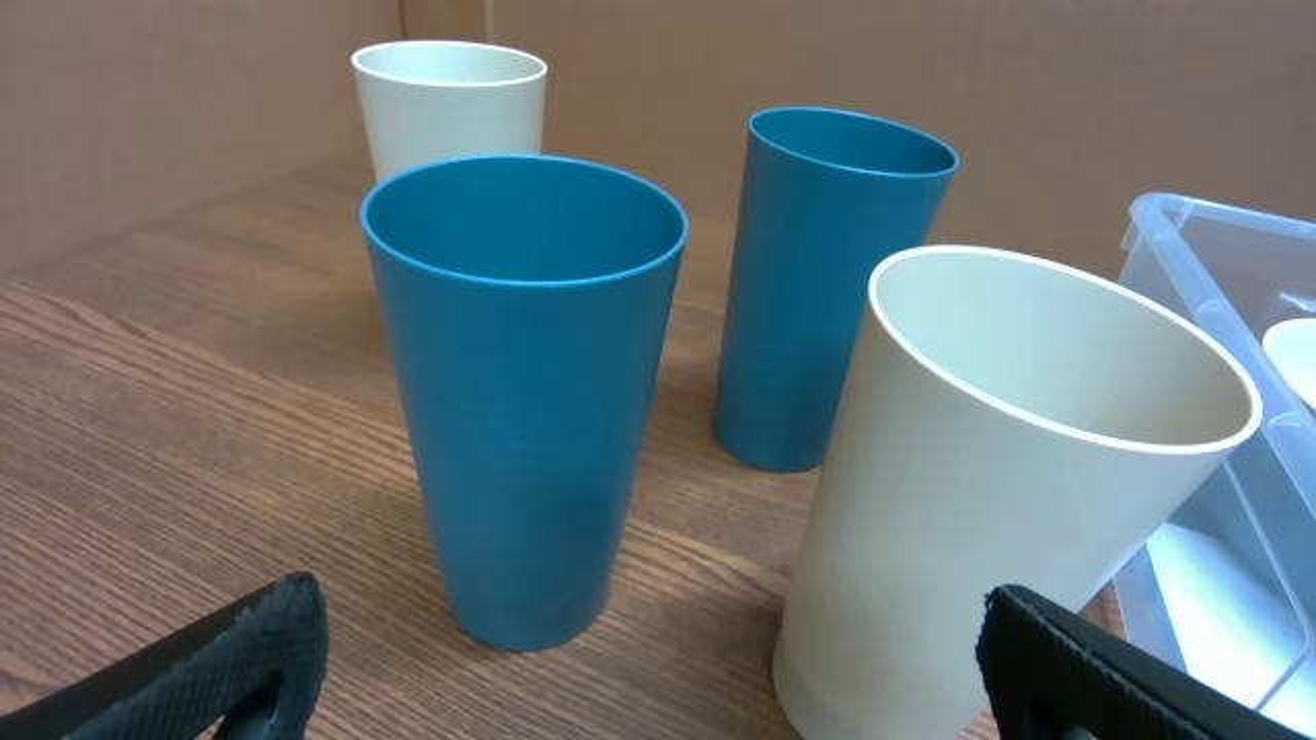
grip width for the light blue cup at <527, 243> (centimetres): 7.4
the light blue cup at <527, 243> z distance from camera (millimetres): 236
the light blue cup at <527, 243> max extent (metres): 0.163
